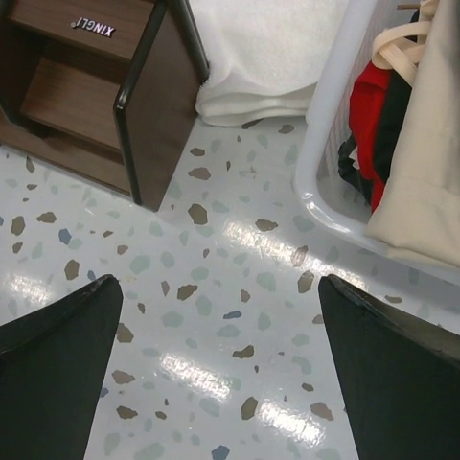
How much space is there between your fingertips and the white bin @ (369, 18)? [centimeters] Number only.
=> 20.6
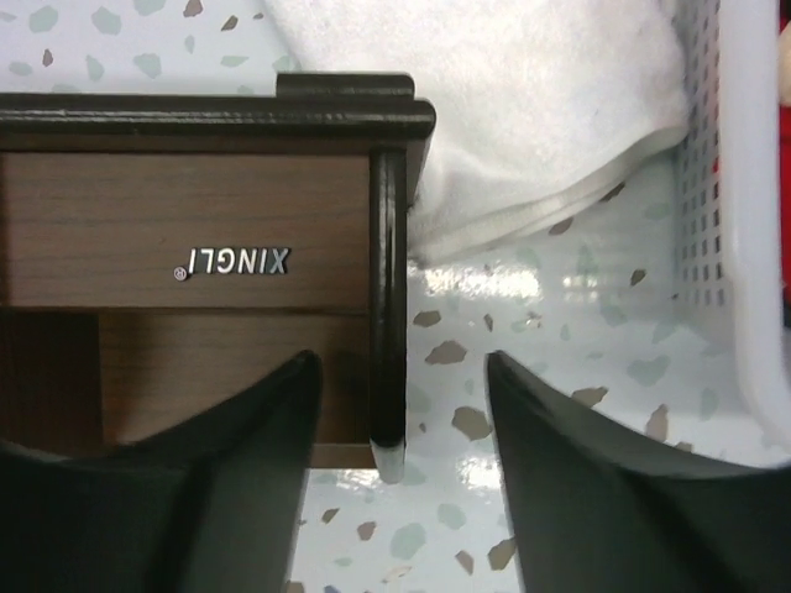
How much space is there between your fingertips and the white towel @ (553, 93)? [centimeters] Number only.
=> 14.8
